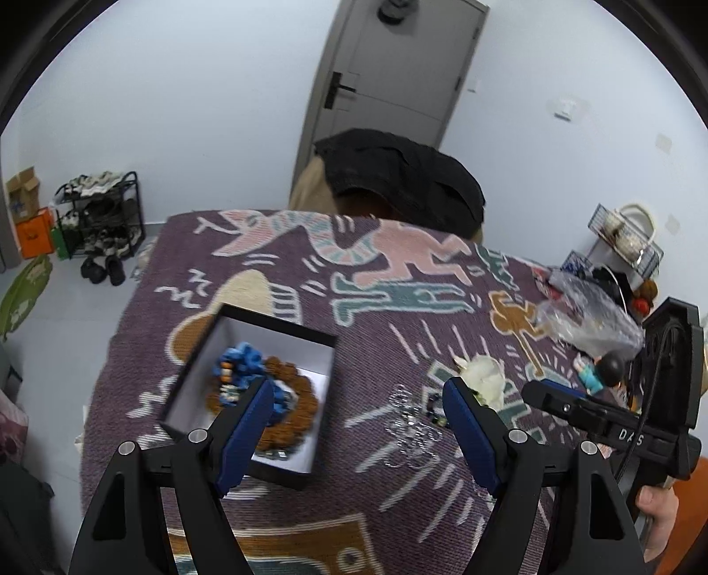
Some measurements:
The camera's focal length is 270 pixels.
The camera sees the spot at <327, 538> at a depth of 14.6cm.
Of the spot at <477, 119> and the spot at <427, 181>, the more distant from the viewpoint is the spot at <477, 119>.
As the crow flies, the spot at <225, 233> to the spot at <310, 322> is 20.8cm.
